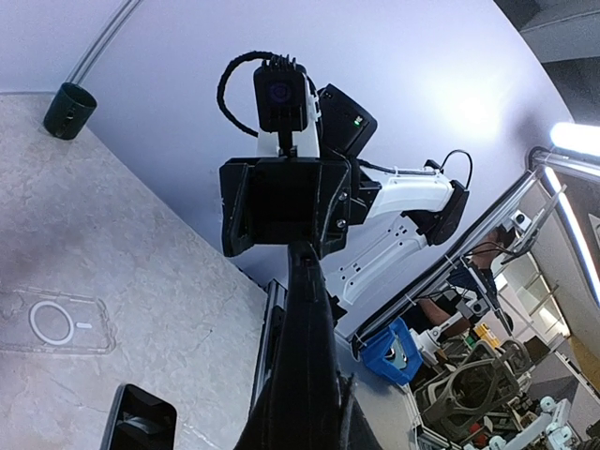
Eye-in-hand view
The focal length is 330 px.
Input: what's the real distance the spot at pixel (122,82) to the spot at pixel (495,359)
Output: ~241.4 centimeters
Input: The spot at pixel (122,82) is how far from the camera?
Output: ~67.4 centimeters
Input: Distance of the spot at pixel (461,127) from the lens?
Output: ~71.0 centimeters
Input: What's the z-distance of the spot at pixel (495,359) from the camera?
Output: ~182.0 centimeters
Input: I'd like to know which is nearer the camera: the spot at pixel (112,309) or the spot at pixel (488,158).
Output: The spot at pixel (112,309)
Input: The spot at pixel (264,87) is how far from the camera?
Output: ~20.8 centimeters
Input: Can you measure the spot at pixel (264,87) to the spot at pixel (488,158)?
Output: ~72.7 centimeters
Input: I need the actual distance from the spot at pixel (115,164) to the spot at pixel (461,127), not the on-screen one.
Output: ~79.3 centimeters
